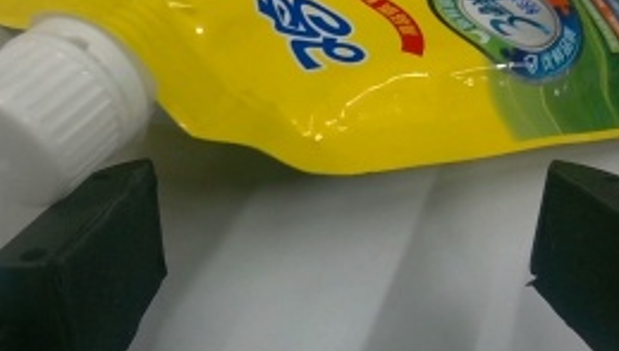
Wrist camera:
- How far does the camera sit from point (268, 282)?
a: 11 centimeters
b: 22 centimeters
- a
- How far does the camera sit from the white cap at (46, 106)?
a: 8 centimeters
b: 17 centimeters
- a
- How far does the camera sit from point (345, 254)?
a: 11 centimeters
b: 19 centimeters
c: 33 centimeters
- a
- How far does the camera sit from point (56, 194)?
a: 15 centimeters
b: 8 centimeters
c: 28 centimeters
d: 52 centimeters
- b
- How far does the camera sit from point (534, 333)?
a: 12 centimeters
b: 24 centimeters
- a
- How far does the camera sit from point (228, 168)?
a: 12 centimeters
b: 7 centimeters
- a
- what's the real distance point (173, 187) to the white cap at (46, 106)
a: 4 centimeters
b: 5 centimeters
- a
